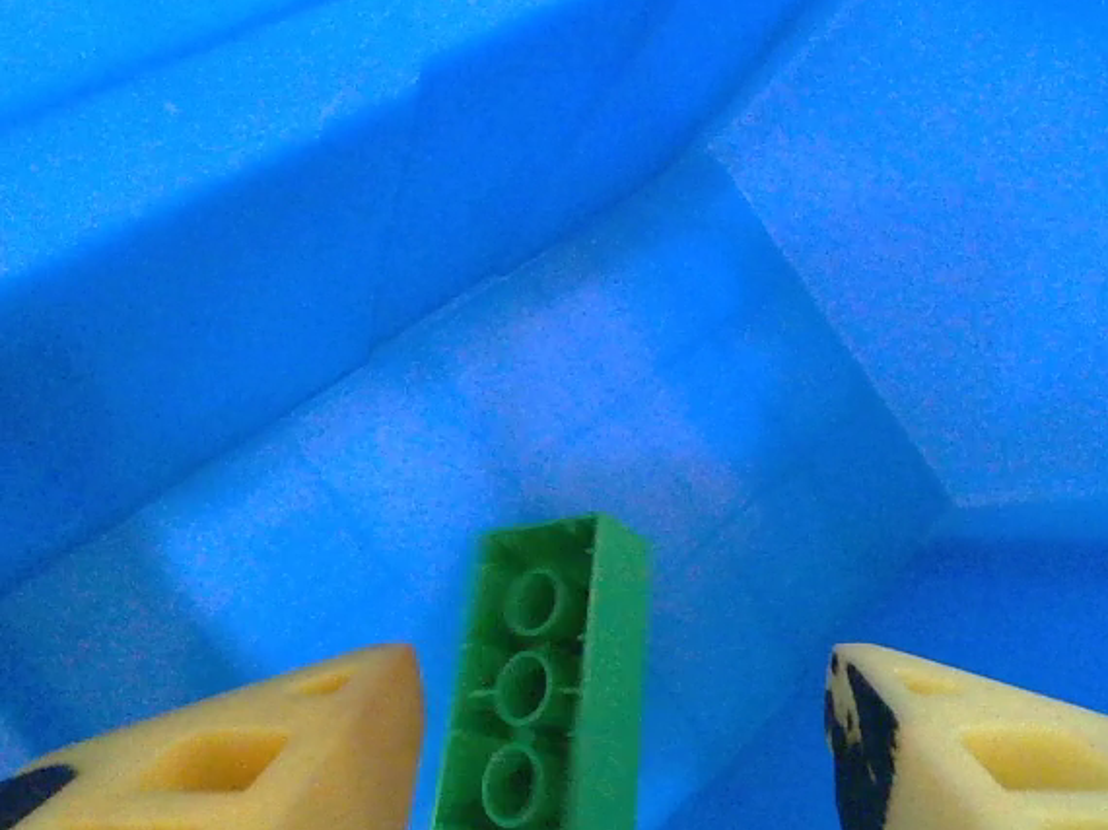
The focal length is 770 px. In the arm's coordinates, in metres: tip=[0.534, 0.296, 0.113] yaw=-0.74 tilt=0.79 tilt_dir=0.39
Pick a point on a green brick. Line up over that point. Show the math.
Green brick: at (541, 753)
Spot straight below the gripper: (530, 657)
Error right in the image ≈ 0.001 m
Error up in the image ≈ -0.014 m
Image right, in the arm's axes = (cos(yaw), sin(yaw)) = (cos(-0.74), sin(-0.74)) = (0.738, -0.674)
Image up, in the arm's axes = (-sin(yaw), cos(yaw)) = (0.674, 0.738)
Move = error right · image right + error up · image up = 0.001 · (0.738, -0.674) + (-0.014) · (0.674, 0.738) = (-0.009, -0.011) m
New position = tip + move = (0.534, 0.296) + (-0.009, -0.011) = (0.525, 0.285) m
Distance to move = √((-0.009)² + (-0.011)²) = 0.014 m
Lined up already (within 0.02 m)? 0.014 < 0.02, so yes
